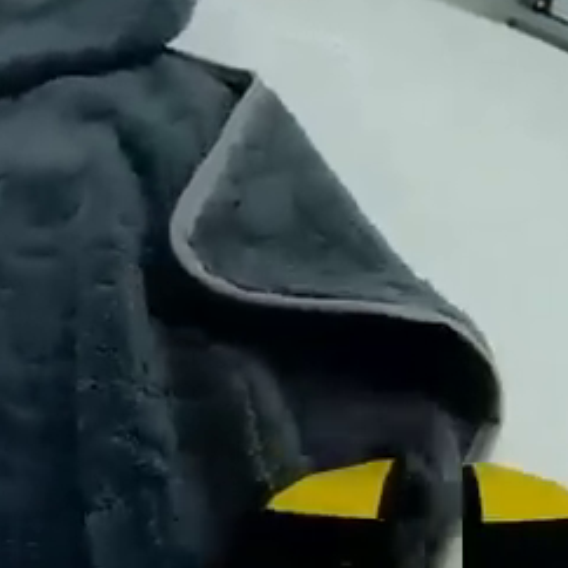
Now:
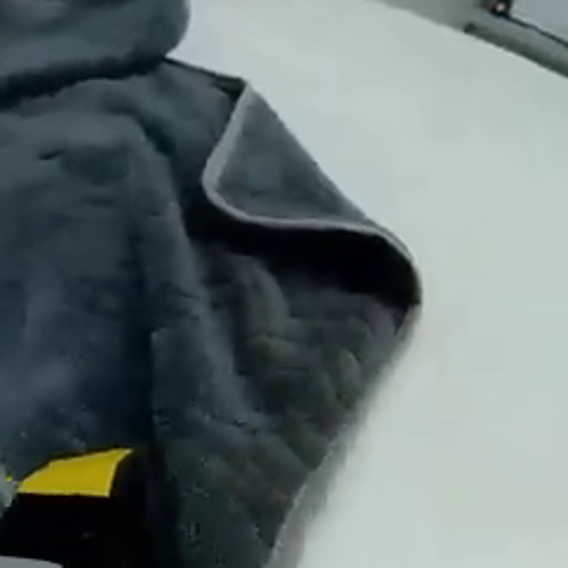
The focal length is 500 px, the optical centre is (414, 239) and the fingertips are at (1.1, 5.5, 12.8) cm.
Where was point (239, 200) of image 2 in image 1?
[223, 258]
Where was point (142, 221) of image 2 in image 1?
[83, 294]
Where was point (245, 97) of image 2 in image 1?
[251, 93]
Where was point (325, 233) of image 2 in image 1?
[354, 318]
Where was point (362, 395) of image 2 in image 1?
out of view
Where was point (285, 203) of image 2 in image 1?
[296, 254]
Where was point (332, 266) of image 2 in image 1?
[366, 361]
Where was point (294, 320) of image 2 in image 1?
[309, 460]
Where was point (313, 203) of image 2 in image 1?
[340, 252]
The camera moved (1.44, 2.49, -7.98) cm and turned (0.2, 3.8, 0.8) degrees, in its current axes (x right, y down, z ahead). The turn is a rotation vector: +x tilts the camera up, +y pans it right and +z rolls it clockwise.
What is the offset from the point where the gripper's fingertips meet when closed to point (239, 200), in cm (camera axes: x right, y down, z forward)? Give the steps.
Same point in image 1: (223, 258)
Lens distortion: small
Corrected for the turn = (223, 258) rotated by (-0.2, -3.8, -0.8) degrees = (184, 263)
Parallax in y = 263 − 200 = 63 px
Pixels from centre = 263 − 239 = 24 px
Depth = (focal length × move down − pixels from centre × move ahead) / parallax = (500 × 2.49 − 24 × (-7.98)) / 63 = (1245 − (-191.52)) / 63 = 1436.52 / 63 = 22.8 cm
Right of the camera ≈ -8.3 cm
Down from the camera ≈ -1.8 cm
Offset = (right, down, depth) − fingertips = (-8.3, -1.8, 22.8) − (1.1, 5.5, 12.8) = (-9.4, -7.3, 10.0) cm
Would the fingertips close on that exact spot? no
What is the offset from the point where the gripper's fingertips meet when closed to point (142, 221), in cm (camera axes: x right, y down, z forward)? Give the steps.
Same point in image 1: (83, 294)
Lens distortion: too large to triangulate
Depth ≈ 19.5 cm
Right of the camera ≈ -11.9 cm
Down from the camera ≈ -0.8 cm
Offset = (right, down, depth) − fingertips = (-11.9, -0.8, 19.5) − (1.1, 5.5, 12.8) = (-13.0, -6.3, 6.7) cm
Would the fingertips close on that exact spot? no
